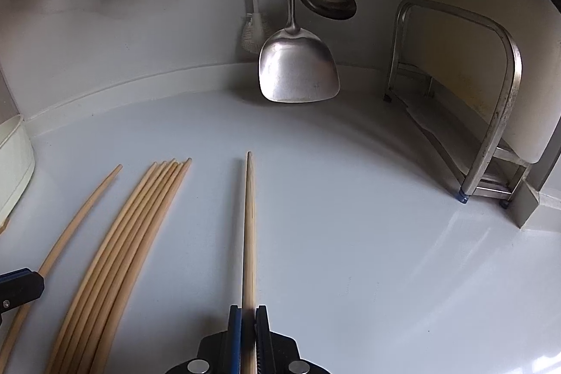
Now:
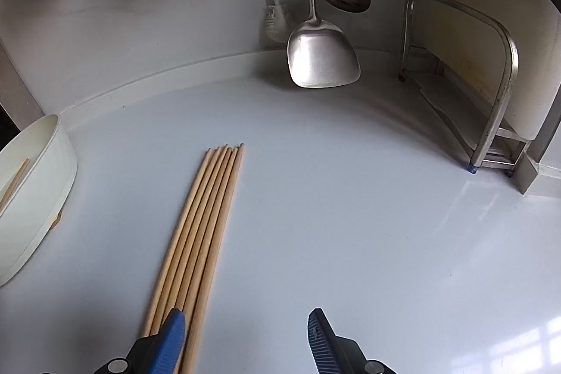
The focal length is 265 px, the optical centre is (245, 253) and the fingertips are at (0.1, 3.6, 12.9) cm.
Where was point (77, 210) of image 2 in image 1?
[25, 220]
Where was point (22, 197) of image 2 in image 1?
out of view
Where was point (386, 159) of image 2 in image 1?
[361, 183]
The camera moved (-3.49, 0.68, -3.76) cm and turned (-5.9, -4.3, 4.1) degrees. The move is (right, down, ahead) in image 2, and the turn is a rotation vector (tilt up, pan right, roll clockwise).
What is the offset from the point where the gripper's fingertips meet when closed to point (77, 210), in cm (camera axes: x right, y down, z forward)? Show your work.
Match in image 1: (25, 220)
Lens distortion: too large to triangulate
Estimated depth ≈ 26.6 cm
Right of the camera ≈ -19.9 cm
Down from the camera ≈ -5.0 cm
From the fingertips = (right, down, depth) - fingertips = (-19.9, -5.0, 26.6) - (0.1, 3.6, 12.9) = (-20.0, -8.6, 13.7) cm
Is that point where the fingertips would close? no
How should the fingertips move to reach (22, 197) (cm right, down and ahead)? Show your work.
Match in image 1: out of view, so can't triangulate
Estimated depth ≈ 19.6 cm
Right of the camera ≈ -23.0 cm
Down from the camera ≈ -5.8 cm
From the fingertips = (right, down, depth) - fingertips = (-23.0, -5.8, 19.6) - (0.1, 3.6, 12.9) = (-23.1, -9.4, 6.7) cm
Is that point where the fingertips would close? no
